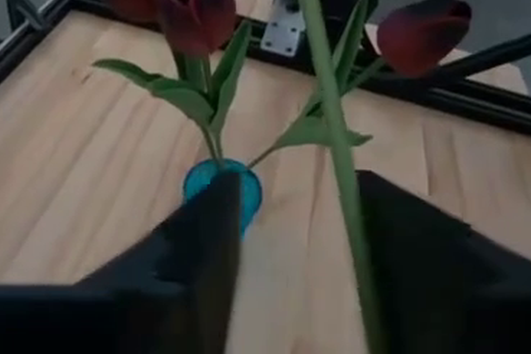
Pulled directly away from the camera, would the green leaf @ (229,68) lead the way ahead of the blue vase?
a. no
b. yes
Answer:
a
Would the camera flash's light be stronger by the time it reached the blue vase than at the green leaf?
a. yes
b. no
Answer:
b
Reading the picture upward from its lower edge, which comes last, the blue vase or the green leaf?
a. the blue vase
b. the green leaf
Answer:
b
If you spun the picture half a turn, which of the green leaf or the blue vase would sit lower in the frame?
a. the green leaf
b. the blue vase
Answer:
a
